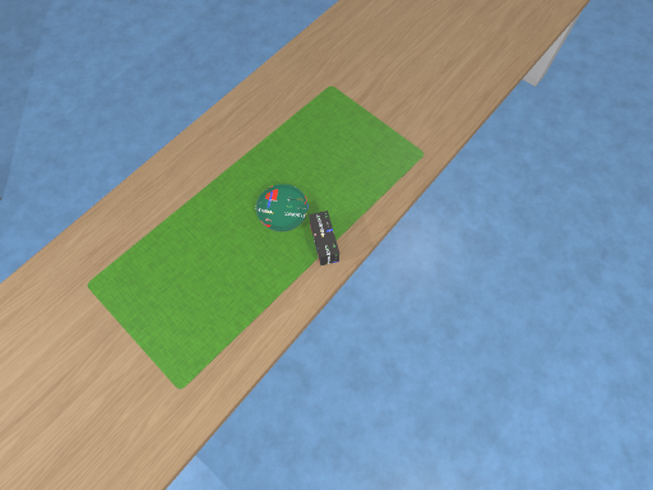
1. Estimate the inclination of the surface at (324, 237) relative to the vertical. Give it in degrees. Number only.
89
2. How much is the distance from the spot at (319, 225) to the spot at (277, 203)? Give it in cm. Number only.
12.2
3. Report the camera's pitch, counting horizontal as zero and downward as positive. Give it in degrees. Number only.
66
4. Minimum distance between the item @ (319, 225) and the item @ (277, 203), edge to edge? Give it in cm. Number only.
1.4
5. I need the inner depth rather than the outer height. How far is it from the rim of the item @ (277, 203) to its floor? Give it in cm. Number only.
1.3
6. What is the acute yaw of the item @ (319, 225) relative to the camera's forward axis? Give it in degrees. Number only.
14
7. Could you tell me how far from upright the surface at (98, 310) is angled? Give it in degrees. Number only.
88
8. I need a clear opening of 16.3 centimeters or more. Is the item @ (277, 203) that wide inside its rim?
No.
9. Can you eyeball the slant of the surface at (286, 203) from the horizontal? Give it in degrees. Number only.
0
